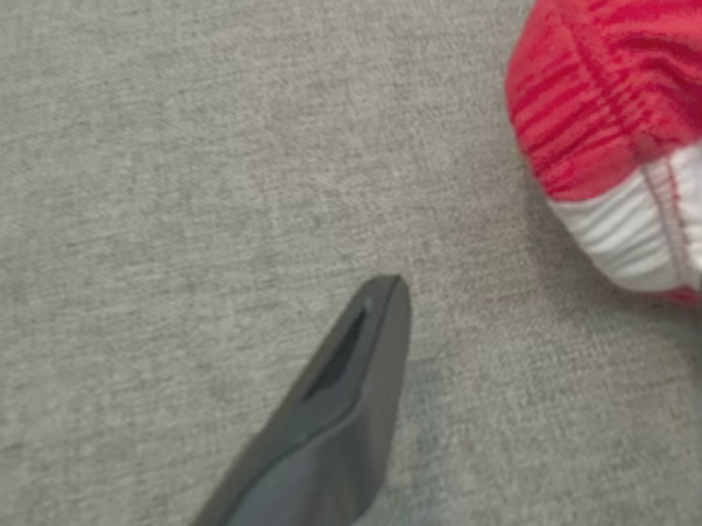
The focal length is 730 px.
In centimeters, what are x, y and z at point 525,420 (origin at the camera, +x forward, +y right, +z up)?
(10.6, 2.5, -2.3)

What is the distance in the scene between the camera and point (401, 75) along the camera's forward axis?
0.468 ft

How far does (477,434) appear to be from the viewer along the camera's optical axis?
106 millimetres

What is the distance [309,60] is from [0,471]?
8.4cm

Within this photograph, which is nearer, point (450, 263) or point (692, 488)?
point (692, 488)

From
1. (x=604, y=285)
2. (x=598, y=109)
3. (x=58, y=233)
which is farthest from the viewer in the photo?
(x=58, y=233)

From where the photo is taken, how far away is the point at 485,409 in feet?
0.355

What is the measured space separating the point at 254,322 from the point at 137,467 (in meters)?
0.024

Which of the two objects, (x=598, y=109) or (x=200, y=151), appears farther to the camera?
(x=200, y=151)

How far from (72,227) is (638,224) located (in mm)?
95

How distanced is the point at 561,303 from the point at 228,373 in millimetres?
51

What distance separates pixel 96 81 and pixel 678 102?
11.5 cm

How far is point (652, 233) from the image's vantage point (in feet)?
0.313

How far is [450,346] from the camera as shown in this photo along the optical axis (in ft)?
0.372

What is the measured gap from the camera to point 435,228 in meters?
0.124

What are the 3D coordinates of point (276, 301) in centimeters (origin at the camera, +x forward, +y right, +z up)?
(12.3, -1.1, -0.6)

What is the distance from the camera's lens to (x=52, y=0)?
17.8 cm

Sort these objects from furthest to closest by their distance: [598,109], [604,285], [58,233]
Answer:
[58,233], [604,285], [598,109]

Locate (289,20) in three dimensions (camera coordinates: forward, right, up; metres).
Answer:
(0.158, -0.013, 0.050)

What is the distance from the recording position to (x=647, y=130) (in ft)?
0.295

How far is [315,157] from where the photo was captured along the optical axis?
136 mm
